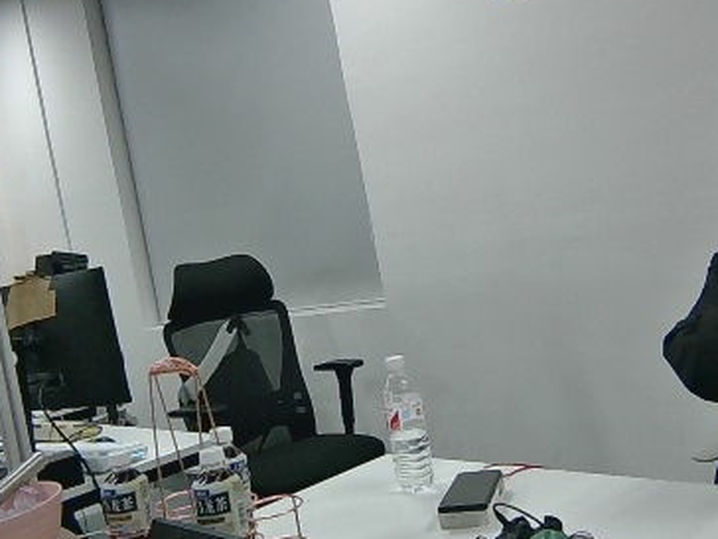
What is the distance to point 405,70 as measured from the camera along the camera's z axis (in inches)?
127.79

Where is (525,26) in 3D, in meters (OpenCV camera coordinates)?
(0.522, -0.761, 2.859)

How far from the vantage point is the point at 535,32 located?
2.84 metres

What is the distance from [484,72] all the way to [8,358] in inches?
80.92

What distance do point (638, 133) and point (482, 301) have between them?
0.81 metres

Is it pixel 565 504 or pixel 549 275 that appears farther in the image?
pixel 549 275

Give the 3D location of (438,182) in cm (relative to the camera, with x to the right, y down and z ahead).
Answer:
(28.1, -30.6, 320.9)

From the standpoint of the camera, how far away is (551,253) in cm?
291.8

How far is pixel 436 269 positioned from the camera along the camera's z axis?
327.8 cm

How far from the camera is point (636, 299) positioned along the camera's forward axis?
272.7 cm

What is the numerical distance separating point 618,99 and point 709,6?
1.167ft

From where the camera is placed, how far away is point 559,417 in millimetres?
2989

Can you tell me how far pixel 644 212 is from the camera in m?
2.66

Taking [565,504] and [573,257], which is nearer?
[565,504]

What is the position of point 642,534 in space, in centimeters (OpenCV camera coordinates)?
(36.6, 34.2, 117.9)

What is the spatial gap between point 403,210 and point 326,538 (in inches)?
81.99

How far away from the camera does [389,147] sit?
335.7 centimetres

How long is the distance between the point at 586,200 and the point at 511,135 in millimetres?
343

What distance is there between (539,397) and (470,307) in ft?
1.30

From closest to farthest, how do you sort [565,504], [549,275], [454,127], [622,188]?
[565,504] < [622,188] < [549,275] < [454,127]

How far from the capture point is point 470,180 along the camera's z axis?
311.2 centimetres

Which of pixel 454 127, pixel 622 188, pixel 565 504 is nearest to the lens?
pixel 565 504

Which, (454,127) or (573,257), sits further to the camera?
(454,127)
